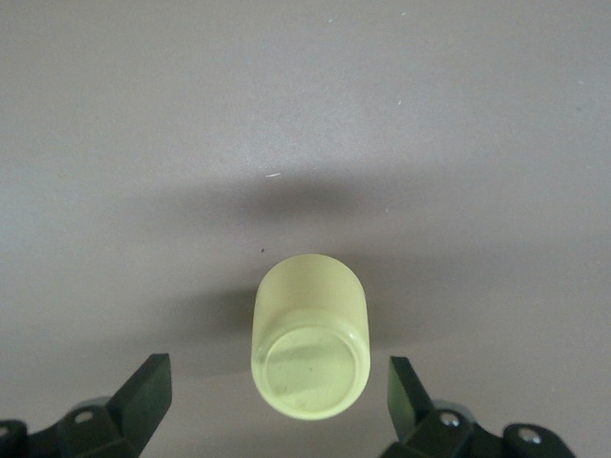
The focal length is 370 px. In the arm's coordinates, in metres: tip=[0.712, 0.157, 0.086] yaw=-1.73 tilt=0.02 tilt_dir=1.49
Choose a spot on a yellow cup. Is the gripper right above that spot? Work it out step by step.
Yellow cup: pixel (309, 337)
Spot straight below the gripper: (284, 361)
Offset right in the picture ≈ 0.012 m
Offset up in the picture ≈ 0.011 m
Picture right, in the arm's axes = (cos(yaw), sin(yaw)) = (cos(-1.73), sin(-1.73)) = (-0.159, -0.987)
Picture up, in the arm's axes = (-sin(yaw), cos(yaw)) = (0.987, -0.159)
Move = offset right × picture right + offset up × picture up = 0.012 × (-0.159, -0.987) + 0.011 × (0.987, -0.159) = (0.009, -0.014) m
Target = tip + move = (0.712, 0.157) + (0.009, -0.014) = (0.721, 0.143) m
Length of the move = √(0.009² + (-0.014)²) = 0.017 m
Lined up (within 0.02 m)? 0.017 < 0.02, so yes
